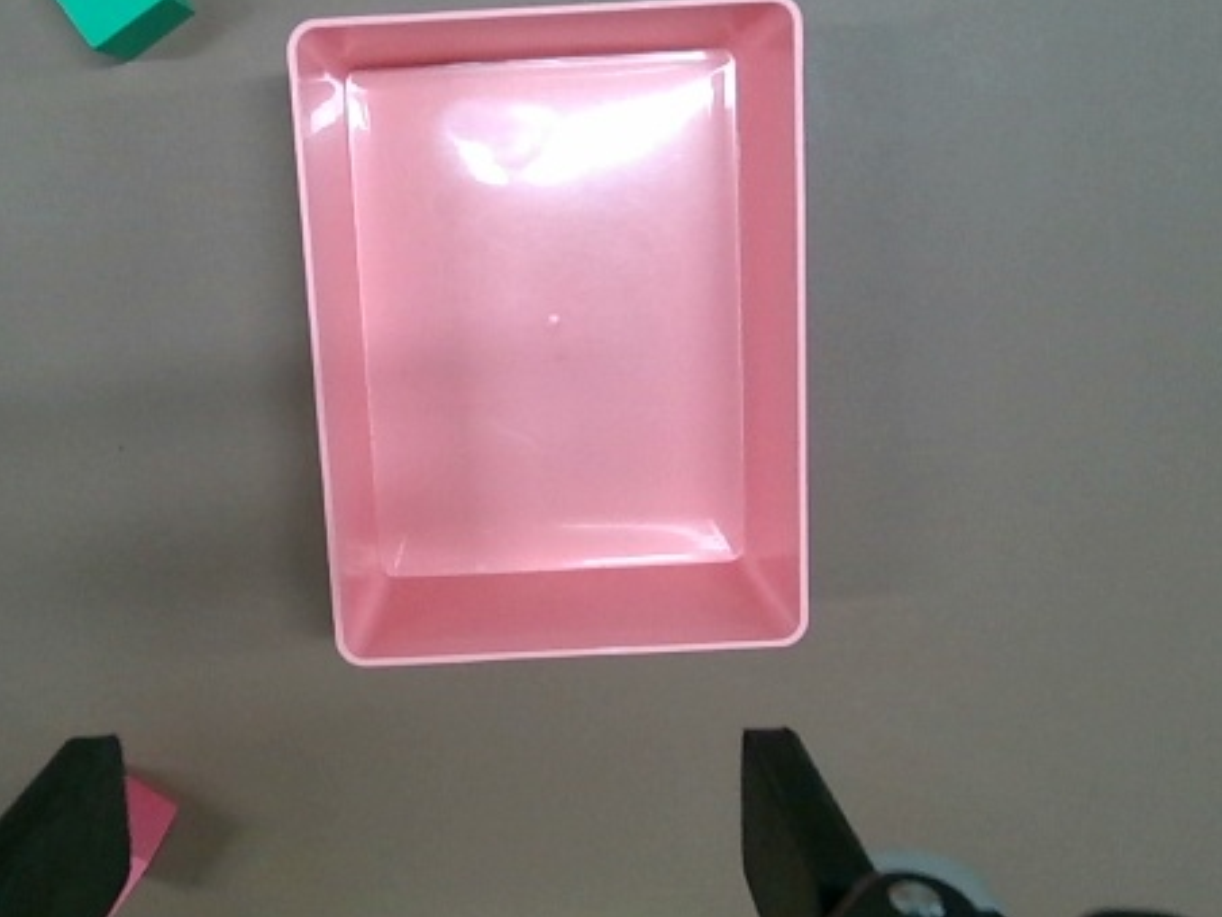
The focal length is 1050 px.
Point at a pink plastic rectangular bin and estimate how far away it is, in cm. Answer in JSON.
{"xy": [555, 196], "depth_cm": 59.6}
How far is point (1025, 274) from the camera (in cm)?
59.9
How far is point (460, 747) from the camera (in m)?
0.65
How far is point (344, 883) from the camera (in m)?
0.67
